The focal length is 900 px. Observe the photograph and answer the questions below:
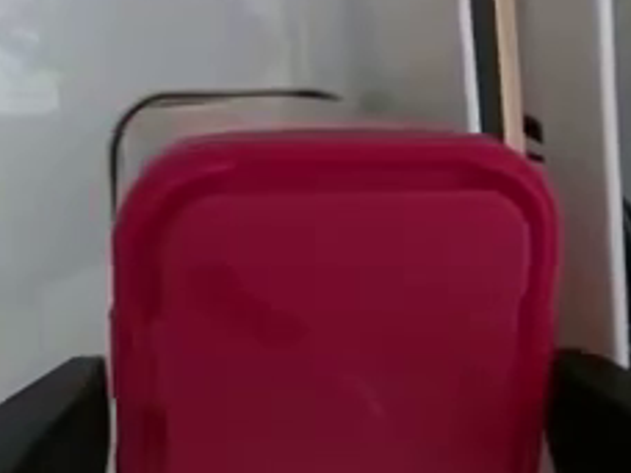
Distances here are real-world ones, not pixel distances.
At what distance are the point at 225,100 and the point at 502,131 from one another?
0.07m

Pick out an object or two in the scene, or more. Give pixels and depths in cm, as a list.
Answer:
- red tin [336, 407]: 9.2 cm

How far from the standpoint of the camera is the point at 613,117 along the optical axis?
98 mm

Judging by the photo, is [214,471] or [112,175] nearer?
[214,471]

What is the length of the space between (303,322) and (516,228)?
23mm

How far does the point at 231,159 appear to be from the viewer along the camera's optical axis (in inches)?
3.36

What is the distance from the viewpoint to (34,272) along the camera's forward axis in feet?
0.54

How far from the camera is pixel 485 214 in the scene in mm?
90

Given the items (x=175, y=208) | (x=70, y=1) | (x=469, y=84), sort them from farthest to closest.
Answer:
(x=70, y=1) > (x=469, y=84) > (x=175, y=208)

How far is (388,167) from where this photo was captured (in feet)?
0.29

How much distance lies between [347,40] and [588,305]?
0.262 feet

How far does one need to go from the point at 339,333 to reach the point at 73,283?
8.9 cm

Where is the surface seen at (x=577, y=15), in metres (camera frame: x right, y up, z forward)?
(0.028, 0.024, 0.099)

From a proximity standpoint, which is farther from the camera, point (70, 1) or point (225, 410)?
point (70, 1)

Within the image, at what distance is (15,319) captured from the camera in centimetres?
16.4

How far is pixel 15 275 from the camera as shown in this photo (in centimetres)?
16.3

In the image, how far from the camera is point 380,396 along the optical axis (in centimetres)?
9.2

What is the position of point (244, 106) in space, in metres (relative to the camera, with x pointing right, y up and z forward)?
(-0.013, 0.024, 0.164)
